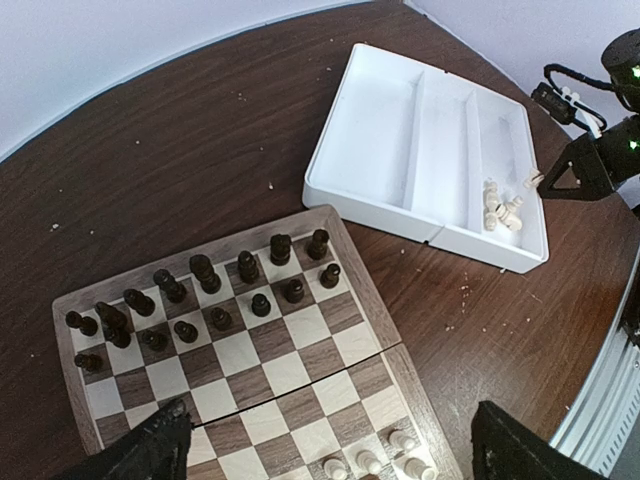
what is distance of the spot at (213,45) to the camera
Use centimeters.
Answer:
43.8
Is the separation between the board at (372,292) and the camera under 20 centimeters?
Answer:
no
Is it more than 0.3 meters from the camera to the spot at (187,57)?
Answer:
yes
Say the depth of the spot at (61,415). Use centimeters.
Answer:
21.8
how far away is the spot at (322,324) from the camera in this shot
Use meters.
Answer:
0.271
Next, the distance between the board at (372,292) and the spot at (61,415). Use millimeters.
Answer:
317
